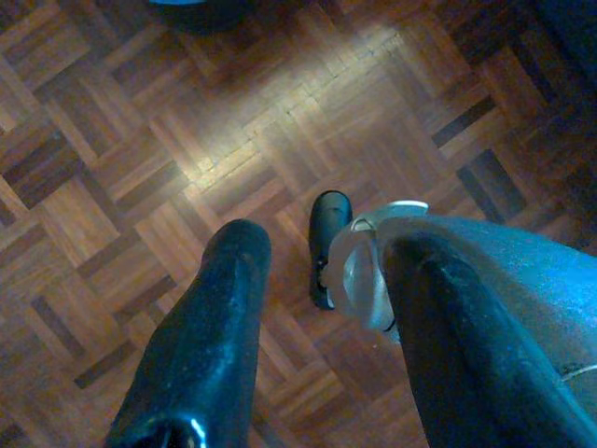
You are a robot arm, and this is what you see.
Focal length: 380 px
Question: Please report the distance between the lens and the spot at (279,367). [mm]
Answer: It's about 666 mm away.

Question: Okay, the spot at (346,285) versus the spot at (433,49): which one's closer to the camera?
Answer: The spot at (346,285).

Question: Work out how far the spot at (213,217) is from the camera's viewpoint. [mm]
Answer: It's roughly 655 mm from the lens.

Question: The spot at (279,367) from the spot at (433,49), distance, in mm?
Answer: roughly 617 mm

Question: The spot at (85,24) — depth, in mm?
Answer: Depth: 635 mm.

Question: Camera distance of the spot at (74,146), in mm?
Answer: The camera is 648 mm from the spot at (74,146).

Question: What's the depth of the spot at (262,72) in this frame, in mm?
Answer: About 638 mm.

